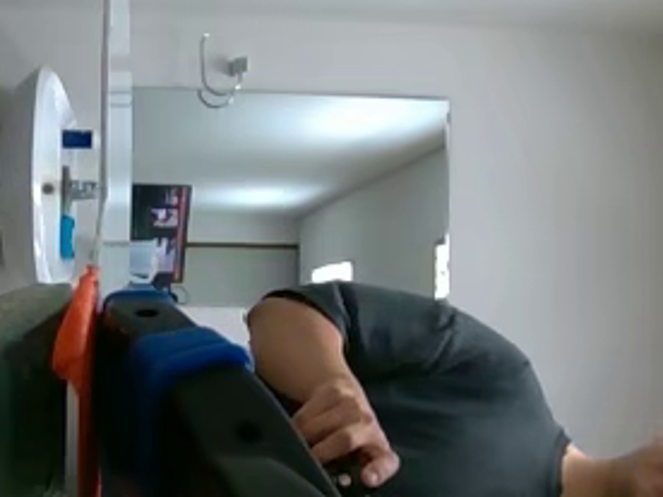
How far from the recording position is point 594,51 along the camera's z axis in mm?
2777

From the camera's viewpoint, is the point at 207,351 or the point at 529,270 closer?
the point at 207,351

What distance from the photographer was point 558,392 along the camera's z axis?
2.669 metres

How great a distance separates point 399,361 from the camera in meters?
1.051

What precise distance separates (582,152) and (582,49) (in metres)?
0.290

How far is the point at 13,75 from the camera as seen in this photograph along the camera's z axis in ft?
8.237

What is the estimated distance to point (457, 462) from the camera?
3.388 ft

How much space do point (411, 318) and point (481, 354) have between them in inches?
3.63

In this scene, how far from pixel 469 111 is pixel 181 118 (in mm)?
803

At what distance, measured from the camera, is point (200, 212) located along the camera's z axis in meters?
3.050

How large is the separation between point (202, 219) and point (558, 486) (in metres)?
2.106

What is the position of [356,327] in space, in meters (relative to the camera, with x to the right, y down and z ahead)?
(0.025, 0.086, 1.033)

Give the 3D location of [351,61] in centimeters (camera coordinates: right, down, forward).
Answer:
(4.8, -51.4, 266.2)

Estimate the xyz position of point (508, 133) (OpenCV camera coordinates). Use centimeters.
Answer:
(47.5, -31.4, 271.6)

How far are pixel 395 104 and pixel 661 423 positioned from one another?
1.138 m

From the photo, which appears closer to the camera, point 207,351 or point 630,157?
point 207,351

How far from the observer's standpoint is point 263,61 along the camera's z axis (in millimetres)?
2623

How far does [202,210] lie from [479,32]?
998mm

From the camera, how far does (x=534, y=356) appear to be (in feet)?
8.752

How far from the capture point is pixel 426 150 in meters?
2.782
